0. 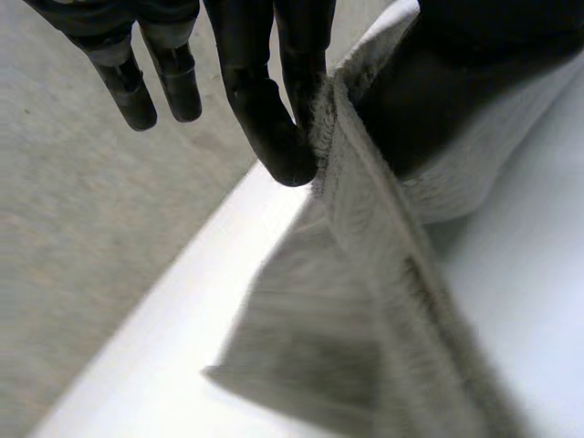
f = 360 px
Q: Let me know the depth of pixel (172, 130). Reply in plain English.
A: The depth is 63.7 cm.
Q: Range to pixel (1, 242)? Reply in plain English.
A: That's 51.4 cm.
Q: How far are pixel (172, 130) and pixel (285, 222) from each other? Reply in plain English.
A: Around 30.1 cm, point to point.
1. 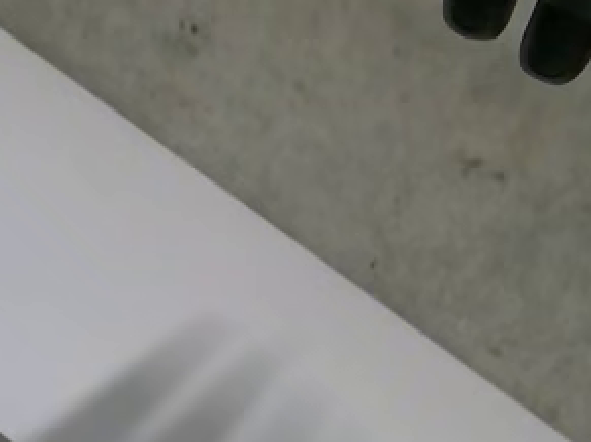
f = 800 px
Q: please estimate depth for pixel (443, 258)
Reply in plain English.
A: Roughly 52.2 cm from the viewpoint.
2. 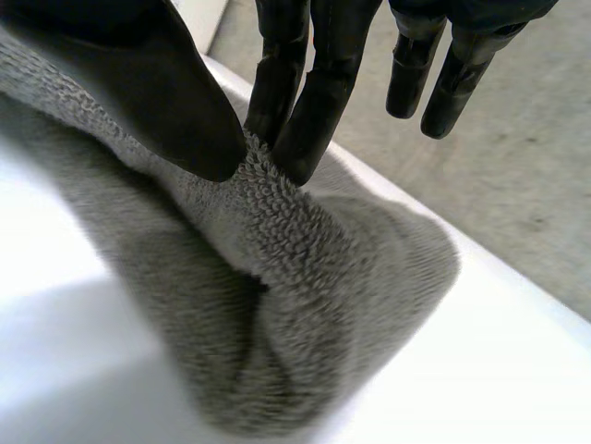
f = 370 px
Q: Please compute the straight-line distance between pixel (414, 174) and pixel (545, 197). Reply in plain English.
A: approx 19.4 cm
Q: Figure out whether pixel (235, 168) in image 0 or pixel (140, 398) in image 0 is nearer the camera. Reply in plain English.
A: I'd say pixel (140, 398) in image 0.
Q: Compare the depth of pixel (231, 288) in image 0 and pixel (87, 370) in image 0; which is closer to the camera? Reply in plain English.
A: That would be pixel (231, 288) in image 0.
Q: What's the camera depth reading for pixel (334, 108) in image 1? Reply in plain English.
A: Maybe 52.4 cm.
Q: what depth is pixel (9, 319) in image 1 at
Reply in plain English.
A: Maybe 28.8 cm.
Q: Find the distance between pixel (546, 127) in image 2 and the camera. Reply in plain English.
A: Its depth is about 51.8 cm.
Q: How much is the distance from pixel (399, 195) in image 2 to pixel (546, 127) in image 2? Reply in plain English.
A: My estimate is 22.6 cm.
